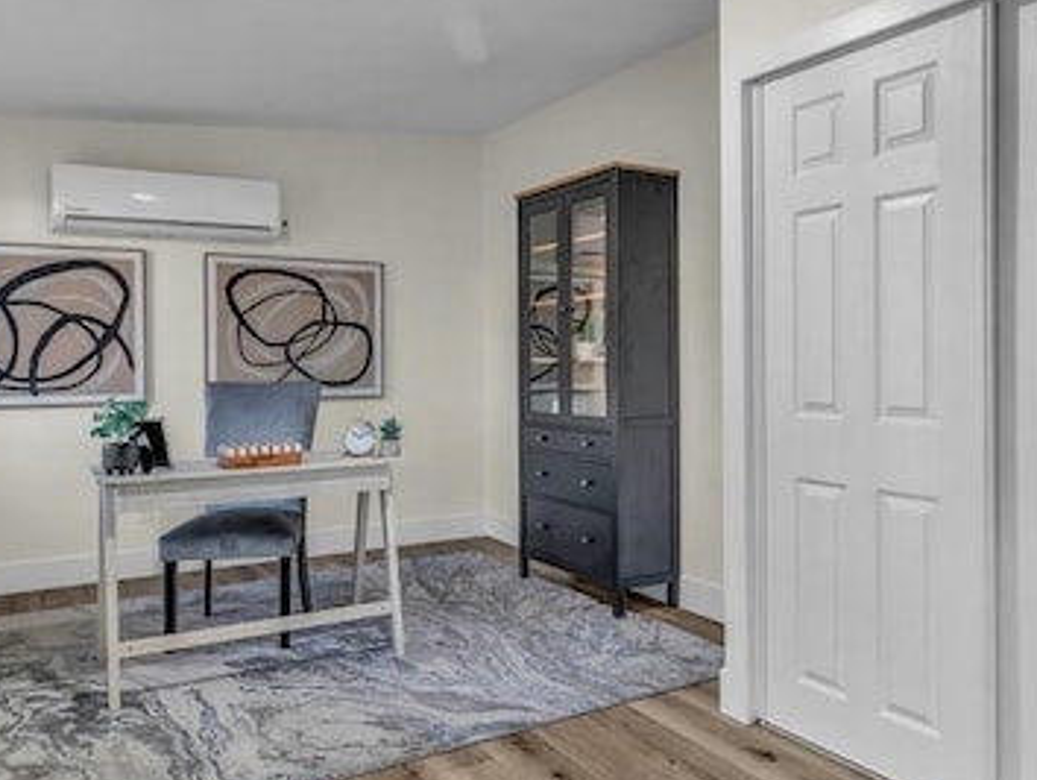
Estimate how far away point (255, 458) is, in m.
3.557
